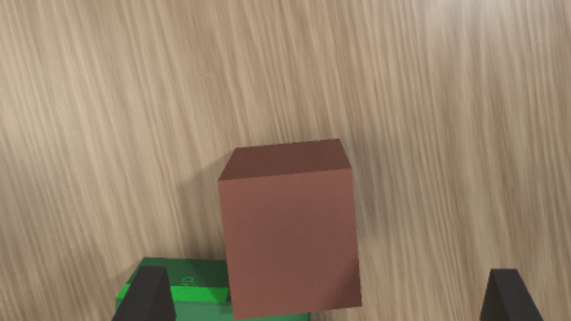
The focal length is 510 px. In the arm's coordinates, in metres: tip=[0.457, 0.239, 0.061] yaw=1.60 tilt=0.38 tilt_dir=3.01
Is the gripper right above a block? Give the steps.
Block: at (290, 229)
Going straight down, the gripper lands at: (319, 222)
Error right in the picture ~ -0.008 m
Error up in the picture ~ -0.002 m
Picture right, in the arm's axes = (cos(yaw), sin(yaw)) = (cos(1.60), sin(1.60)) = (-0.029, 1.000)
Picture up, in the arm's axes = (-sin(yaw), cos(yaw)) = (-1.000, -0.029)
Move = error right * picture right + error up * picture up = -0.008 * (-0.029, 1.000) + (-0.002) * (-1.000, -0.029) = (0.002, -0.008) m
Target = tip + move = (0.457, 0.239) + (0.002, -0.008) = (0.459, 0.231) m
Length of the move = sqrt(0.002**2 + (-0.008)**2) = 0.008 m
Lined up (within 0.02 m)? 0.008 < 0.02, so yes
